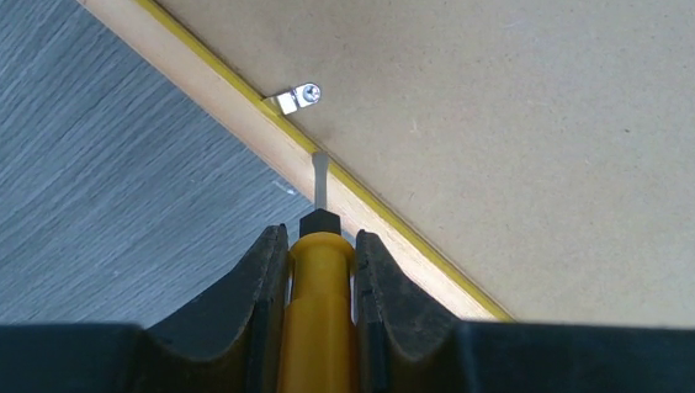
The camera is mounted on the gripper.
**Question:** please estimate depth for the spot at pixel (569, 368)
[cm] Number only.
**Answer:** 3.3

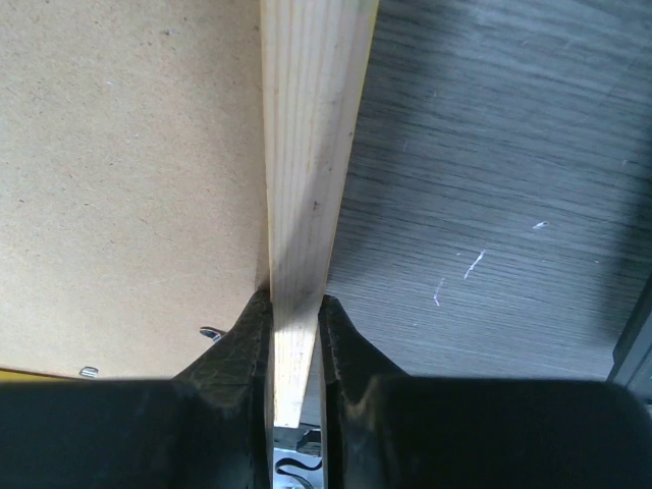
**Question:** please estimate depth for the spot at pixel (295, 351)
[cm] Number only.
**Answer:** 15.5

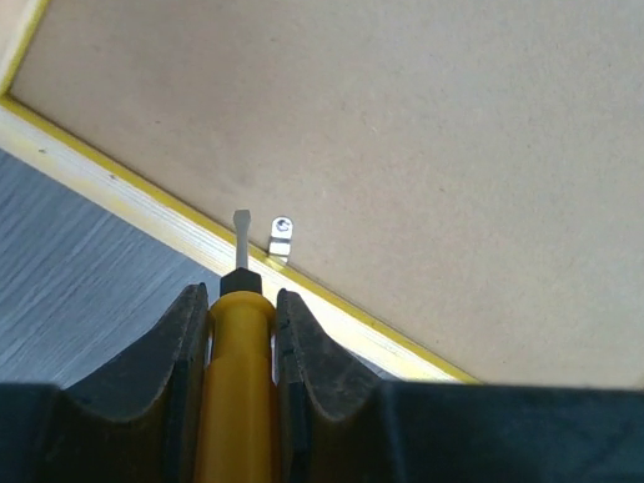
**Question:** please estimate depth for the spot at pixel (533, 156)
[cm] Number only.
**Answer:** 21.5

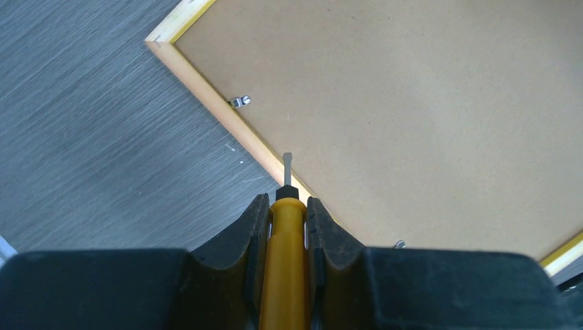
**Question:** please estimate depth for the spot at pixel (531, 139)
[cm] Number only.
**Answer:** 28.6

